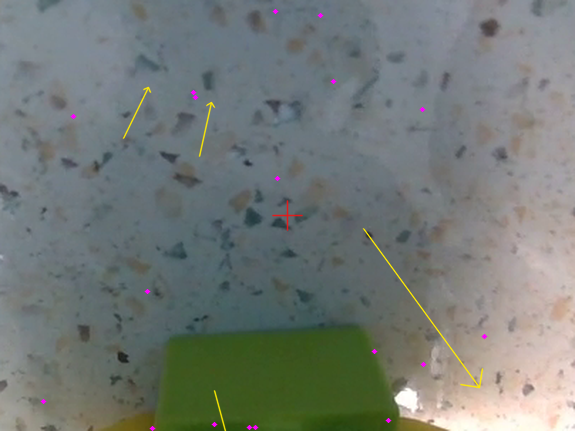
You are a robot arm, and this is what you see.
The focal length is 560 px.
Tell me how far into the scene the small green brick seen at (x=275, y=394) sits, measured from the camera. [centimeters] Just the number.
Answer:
7.4
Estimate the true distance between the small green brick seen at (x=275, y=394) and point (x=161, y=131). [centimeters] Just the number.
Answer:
3.8
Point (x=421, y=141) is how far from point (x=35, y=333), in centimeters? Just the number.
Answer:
6.3
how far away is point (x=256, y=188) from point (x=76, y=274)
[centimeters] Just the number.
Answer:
2.9
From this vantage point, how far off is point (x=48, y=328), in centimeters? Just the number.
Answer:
8.1
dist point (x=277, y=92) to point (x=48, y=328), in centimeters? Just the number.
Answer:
4.9
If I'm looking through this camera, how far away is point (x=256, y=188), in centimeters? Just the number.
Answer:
7.7
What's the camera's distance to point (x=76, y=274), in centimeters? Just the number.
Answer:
7.9
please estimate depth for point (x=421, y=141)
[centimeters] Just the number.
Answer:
7.7
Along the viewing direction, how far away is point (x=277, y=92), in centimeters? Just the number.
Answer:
7.3
